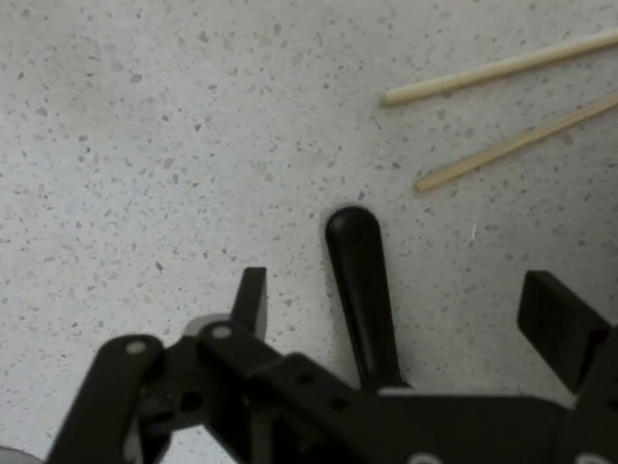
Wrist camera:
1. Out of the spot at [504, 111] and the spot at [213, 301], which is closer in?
The spot at [504, 111].
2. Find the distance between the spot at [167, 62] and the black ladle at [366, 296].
0.13 m.
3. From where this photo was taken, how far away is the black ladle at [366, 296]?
0.22 m.
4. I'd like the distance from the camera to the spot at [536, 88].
0.19 m.
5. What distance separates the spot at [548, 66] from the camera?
0.19 m.
